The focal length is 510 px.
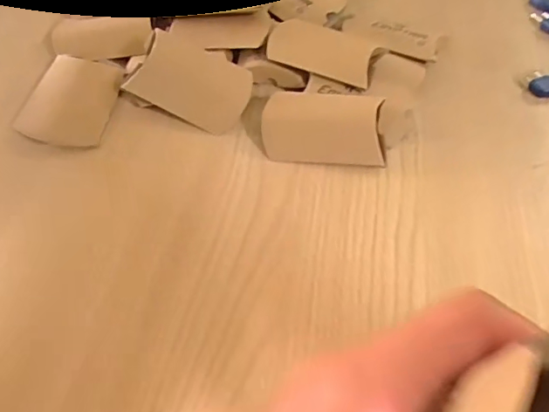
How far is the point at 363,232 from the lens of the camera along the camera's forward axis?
1.084 ft

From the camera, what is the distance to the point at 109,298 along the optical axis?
28.7 cm

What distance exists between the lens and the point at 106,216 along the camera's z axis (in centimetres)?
32.2

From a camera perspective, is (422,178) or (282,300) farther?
(422,178)

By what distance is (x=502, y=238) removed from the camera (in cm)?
33.5

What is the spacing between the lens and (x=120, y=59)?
403 millimetres

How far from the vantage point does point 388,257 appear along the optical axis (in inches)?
12.64

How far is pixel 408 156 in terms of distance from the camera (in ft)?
1.23

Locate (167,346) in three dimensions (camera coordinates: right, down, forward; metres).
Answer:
(-0.058, 0.076, 0.274)

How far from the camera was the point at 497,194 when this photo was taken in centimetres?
35.6

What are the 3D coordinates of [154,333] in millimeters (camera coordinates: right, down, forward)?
(-66, 70, 278)

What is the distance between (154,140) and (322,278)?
0.15 meters

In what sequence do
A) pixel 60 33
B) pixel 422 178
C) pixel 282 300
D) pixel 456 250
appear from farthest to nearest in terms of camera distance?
1. pixel 60 33
2. pixel 422 178
3. pixel 456 250
4. pixel 282 300

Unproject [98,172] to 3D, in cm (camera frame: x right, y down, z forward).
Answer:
(-12.0, -2.3, 34.2)

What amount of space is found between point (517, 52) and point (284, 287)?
1.043 feet

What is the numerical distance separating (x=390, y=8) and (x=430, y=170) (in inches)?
7.43

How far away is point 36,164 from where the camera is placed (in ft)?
1.12

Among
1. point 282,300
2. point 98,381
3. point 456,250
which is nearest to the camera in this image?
point 98,381

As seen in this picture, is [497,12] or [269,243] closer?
[269,243]

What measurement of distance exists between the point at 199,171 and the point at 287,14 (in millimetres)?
184

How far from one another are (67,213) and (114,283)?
0.208ft

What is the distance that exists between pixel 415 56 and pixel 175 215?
0.24 meters

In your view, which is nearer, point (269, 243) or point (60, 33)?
point (269, 243)
